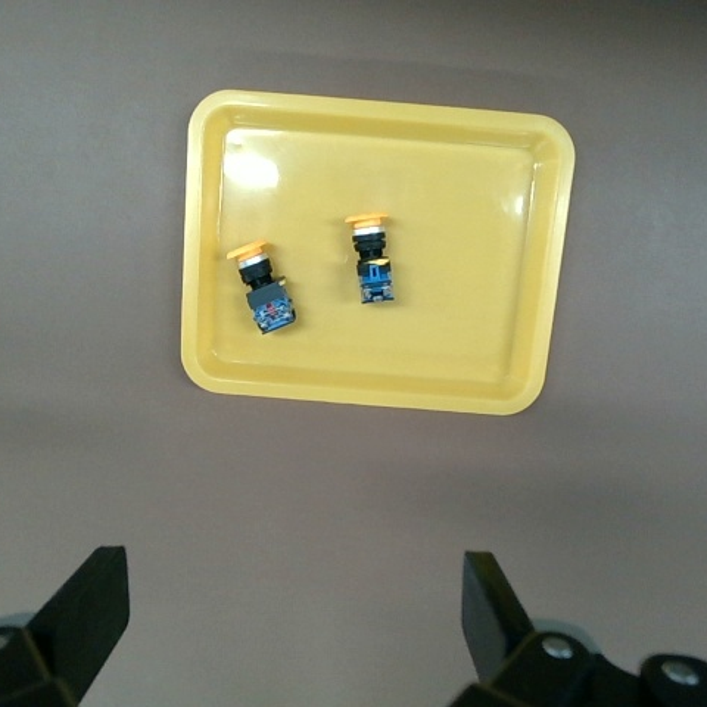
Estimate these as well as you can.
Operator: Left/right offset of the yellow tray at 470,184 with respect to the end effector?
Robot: I'd say 135 millimeters to the right.
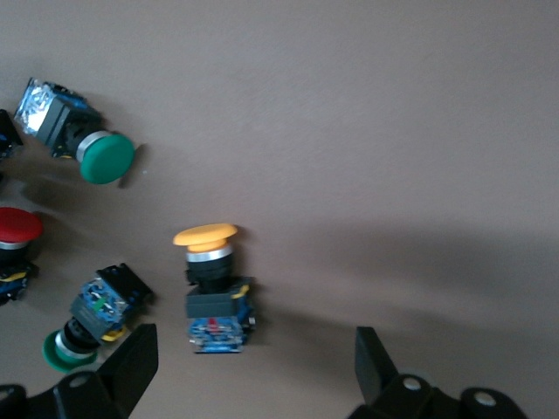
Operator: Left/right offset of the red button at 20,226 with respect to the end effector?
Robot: I'd say 178 millimeters to the left.
